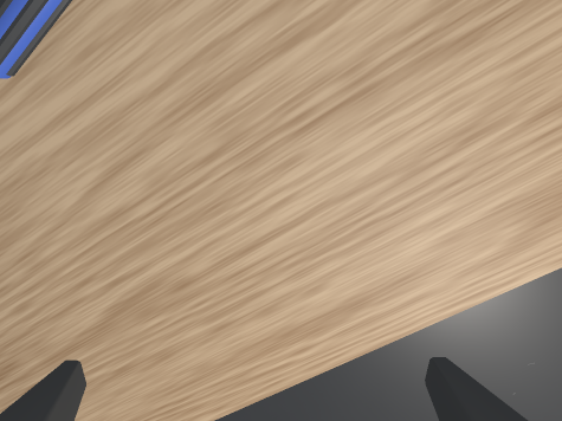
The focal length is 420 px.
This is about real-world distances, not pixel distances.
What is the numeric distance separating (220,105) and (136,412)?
18.8 centimetres

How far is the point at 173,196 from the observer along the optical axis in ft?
0.58

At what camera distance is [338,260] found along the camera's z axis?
19.7 cm

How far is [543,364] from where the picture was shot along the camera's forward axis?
234 millimetres

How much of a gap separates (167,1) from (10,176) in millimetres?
99

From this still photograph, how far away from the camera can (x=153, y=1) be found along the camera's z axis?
0.14 meters

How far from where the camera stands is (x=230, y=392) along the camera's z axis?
23.6cm

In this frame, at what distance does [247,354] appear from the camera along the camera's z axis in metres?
0.22

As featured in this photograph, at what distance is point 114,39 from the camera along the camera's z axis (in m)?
0.15

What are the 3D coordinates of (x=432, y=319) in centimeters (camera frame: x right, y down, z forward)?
(7.4, 5.3, 21.6)

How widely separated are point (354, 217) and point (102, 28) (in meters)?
0.12

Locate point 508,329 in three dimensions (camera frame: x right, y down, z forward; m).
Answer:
(0.112, 0.059, 0.221)

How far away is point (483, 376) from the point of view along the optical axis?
23.7cm

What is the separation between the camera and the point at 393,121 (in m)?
0.17

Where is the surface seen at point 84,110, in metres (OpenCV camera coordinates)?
(-0.077, -0.039, 0.157)
